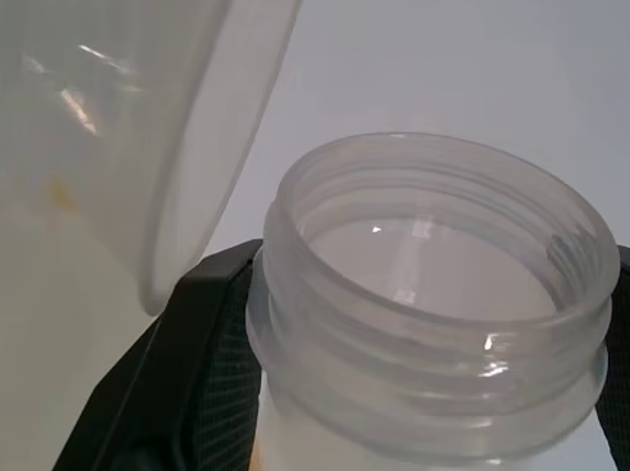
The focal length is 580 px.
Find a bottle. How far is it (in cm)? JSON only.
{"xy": [360, 326], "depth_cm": 7.0}
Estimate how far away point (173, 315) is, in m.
0.071
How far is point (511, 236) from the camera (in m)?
0.098
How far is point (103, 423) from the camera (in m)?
0.061
